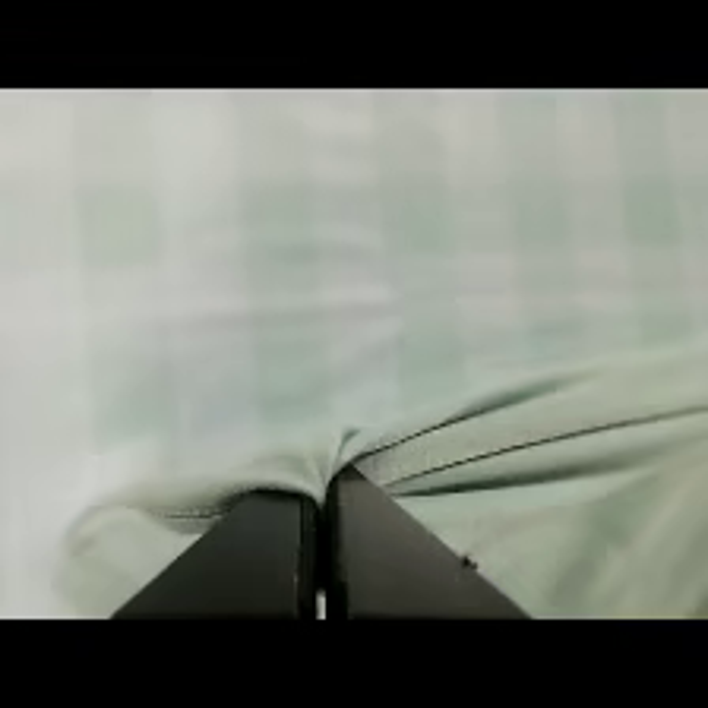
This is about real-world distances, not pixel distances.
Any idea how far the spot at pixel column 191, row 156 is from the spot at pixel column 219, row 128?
21 millimeters.
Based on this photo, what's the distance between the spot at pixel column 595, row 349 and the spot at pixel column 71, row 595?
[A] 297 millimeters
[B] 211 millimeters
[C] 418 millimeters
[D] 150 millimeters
A
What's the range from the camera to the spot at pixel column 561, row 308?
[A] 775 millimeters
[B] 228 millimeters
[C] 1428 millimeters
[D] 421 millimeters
D
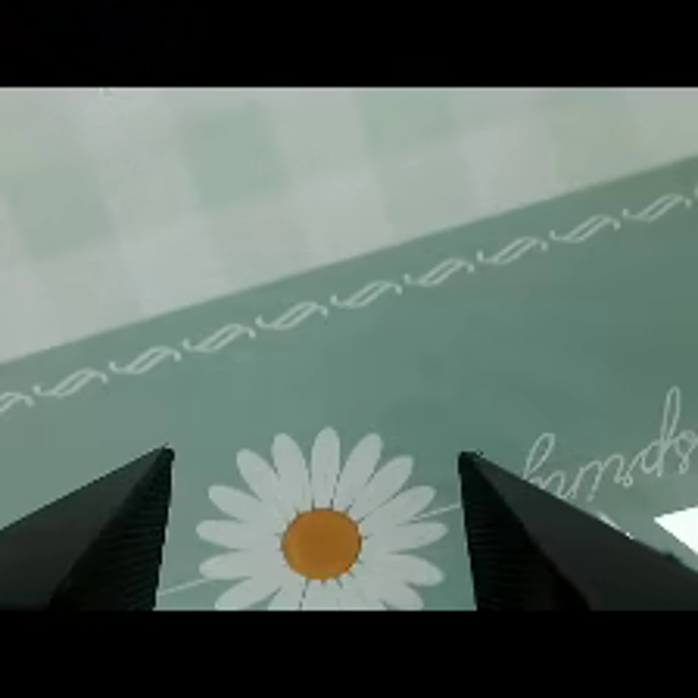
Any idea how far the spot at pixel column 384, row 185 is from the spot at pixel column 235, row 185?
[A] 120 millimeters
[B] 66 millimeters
B
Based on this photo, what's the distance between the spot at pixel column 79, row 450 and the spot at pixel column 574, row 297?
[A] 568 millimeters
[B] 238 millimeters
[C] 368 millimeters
B
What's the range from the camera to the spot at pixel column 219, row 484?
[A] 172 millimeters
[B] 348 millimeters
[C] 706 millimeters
B
